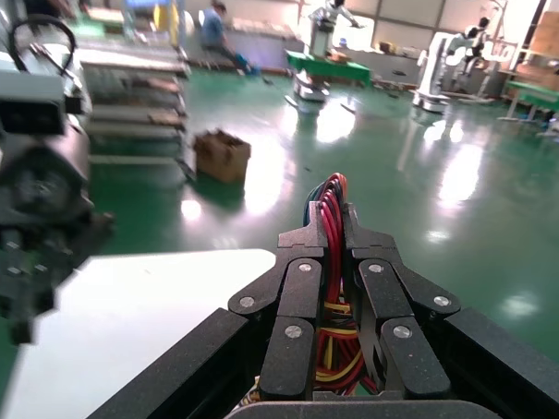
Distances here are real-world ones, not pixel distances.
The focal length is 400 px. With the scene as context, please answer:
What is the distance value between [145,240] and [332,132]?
2.858 metres

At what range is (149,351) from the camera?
0.816 meters

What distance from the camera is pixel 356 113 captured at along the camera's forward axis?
558.1 cm

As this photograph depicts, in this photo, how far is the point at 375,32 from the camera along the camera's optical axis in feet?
23.861

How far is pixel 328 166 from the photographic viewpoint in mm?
3756

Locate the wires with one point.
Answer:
[334,264]

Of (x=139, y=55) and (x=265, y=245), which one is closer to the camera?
(x=265, y=245)

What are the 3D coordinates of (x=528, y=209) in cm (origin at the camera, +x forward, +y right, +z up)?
(355.1, 229.9, 0.5)

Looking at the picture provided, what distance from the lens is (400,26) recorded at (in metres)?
7.256

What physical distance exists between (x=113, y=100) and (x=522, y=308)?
3.280 m

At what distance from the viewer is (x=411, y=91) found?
7387 millimetres

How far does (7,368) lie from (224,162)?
187.6 cm

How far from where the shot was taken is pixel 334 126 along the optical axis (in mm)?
4861

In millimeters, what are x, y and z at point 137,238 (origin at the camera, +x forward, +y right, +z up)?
(2404, -824, -170)

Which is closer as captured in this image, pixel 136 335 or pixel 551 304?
pixel 136 335

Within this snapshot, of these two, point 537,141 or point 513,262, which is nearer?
point 513,262

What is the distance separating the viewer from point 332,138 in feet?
14.690

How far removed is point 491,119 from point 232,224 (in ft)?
18.785
